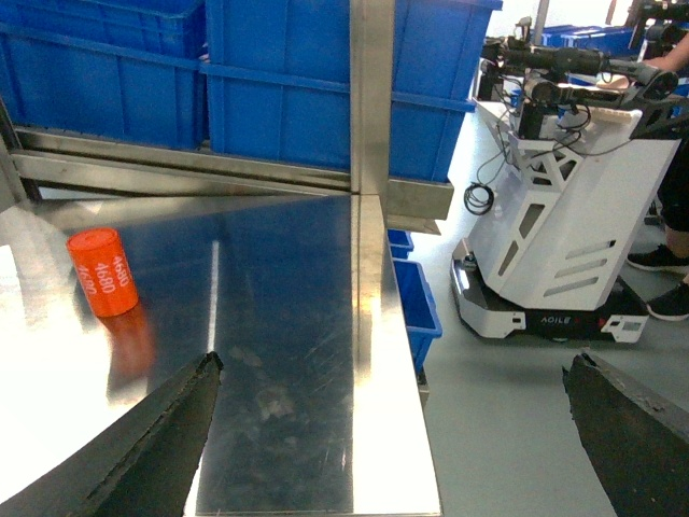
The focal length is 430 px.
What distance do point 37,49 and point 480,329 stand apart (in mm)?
1402

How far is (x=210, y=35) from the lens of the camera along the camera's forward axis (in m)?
0.706

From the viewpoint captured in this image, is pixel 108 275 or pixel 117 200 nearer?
pixel 108 275

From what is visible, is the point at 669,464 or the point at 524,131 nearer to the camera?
the point at 669,464

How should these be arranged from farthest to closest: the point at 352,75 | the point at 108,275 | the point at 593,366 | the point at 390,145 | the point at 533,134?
the point at 533,134
the point at 390,145
the point at 352,75
the point at 108,275
the point at 593,366

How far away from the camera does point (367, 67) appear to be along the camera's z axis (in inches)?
25.75

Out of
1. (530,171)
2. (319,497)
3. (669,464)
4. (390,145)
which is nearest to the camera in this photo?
(669,464)

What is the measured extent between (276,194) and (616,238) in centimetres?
115.4

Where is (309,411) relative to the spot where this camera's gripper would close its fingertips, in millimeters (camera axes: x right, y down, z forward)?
(-43, 95, 247)

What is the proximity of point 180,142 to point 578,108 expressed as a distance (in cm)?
94.7

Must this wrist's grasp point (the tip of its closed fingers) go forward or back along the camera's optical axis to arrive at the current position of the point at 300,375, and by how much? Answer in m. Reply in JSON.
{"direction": "forward", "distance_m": 0.283}

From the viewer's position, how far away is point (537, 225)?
1.376 metres

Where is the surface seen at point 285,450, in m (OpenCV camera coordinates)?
(-0.049, 0.136, 0.317)

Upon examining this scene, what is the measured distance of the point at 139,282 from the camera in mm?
511

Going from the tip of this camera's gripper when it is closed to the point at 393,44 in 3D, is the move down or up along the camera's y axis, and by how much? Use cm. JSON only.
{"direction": "up", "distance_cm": 35.3}

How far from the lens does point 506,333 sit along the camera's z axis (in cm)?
152.1

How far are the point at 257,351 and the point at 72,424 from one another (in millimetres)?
155

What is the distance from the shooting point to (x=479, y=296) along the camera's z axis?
153.8 cm

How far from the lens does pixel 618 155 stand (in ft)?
4.116

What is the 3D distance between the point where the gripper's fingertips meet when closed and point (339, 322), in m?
0.352

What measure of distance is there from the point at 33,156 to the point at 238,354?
1.972ft

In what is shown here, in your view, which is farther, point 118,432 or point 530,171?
point 530,171

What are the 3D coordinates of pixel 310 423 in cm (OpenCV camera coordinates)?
(-3.3, 12.4, 33.9)

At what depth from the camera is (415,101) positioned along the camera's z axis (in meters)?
0.755

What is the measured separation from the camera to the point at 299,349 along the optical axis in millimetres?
415

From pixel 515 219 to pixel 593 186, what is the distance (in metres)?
0.243

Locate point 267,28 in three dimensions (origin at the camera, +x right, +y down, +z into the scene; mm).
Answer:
(-138, -390, 704)
